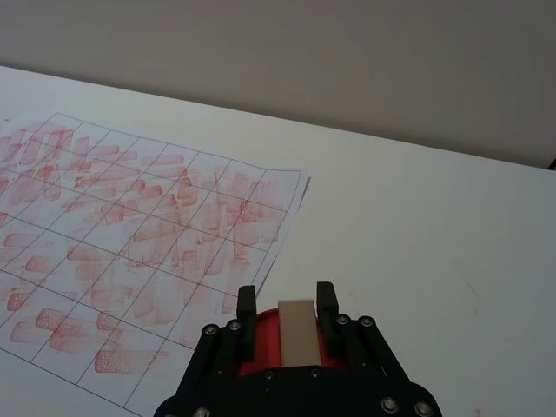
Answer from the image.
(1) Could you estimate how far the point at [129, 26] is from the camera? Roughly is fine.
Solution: approx. 32cm
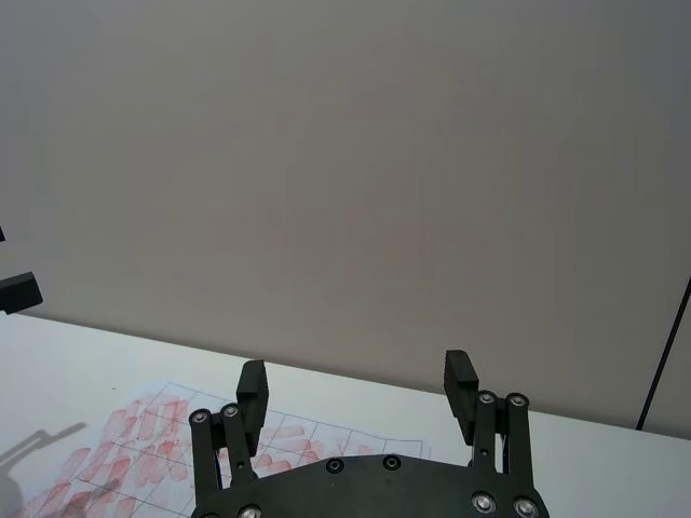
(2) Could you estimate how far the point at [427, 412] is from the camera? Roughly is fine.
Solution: approx. 40cm
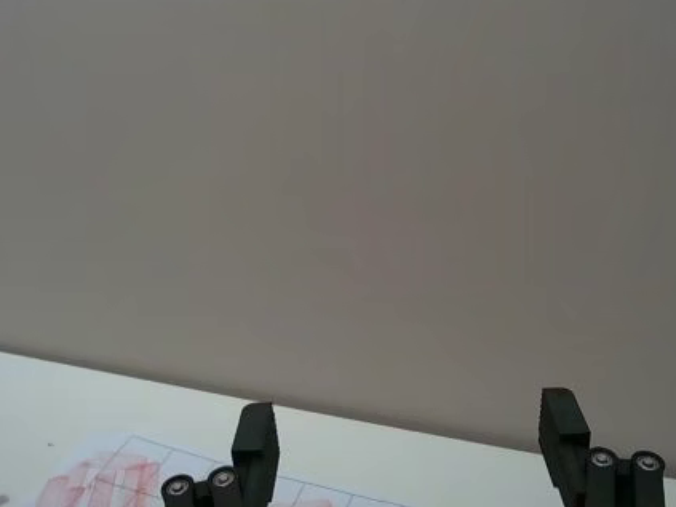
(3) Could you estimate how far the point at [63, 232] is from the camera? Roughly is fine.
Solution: approx. 49cm
